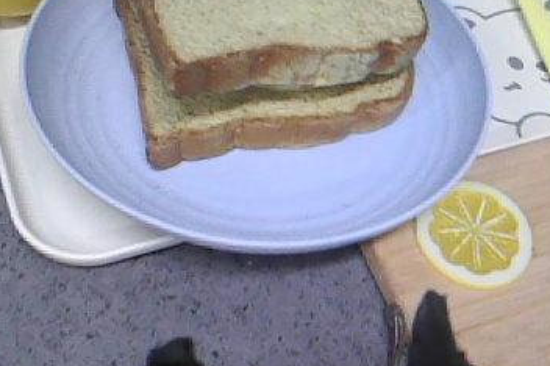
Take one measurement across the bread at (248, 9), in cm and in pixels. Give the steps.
Actual size ≈ 13.9 cm
Opposite edges: (136, 6), (425, 14)
Size in the image = √((425 − 136)² + (14 − 6)²) = 289 px
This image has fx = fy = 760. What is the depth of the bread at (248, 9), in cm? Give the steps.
Depth = focal length × actual size ÷ size in the image = 760 × 13.9 ÷ 289 = 36.6 cm
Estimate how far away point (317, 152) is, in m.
0.38
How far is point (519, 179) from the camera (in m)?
0.39
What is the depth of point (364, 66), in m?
0.35
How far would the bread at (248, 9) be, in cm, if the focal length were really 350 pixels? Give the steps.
Depth = focal length × actual size ÷ size in the image = 350 × 13.9 ÷ 289 = 16.8 cm
